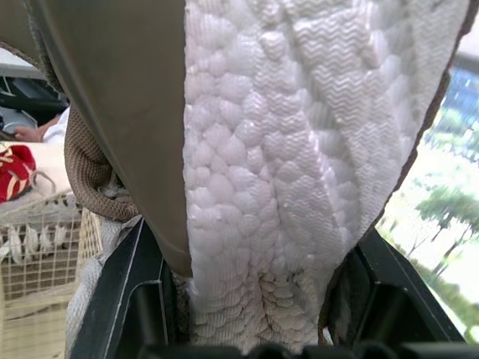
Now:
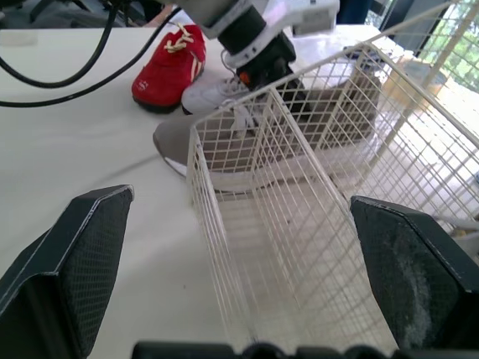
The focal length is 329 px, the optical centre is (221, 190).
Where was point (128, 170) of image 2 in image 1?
out of view
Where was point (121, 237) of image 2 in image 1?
on the gripper
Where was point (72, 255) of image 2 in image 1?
on the gripper
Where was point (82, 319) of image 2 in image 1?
on the gripper
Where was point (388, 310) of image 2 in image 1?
on the gripper
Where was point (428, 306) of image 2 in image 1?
on the gripper
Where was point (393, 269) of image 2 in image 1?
on the gripper
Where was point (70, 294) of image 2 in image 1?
on the gripper
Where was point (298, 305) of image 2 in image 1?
out of view
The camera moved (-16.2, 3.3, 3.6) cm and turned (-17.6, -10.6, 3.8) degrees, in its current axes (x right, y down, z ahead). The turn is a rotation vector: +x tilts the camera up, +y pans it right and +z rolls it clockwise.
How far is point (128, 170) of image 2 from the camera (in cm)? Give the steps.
In image 1: out of view, so can't triangulate
Depth by eye ≈ 36.6 cm
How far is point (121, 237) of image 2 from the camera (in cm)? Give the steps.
In image 1: it moves with the camera, so can't triangulate
Depth by eye ≈ 9.2 cm
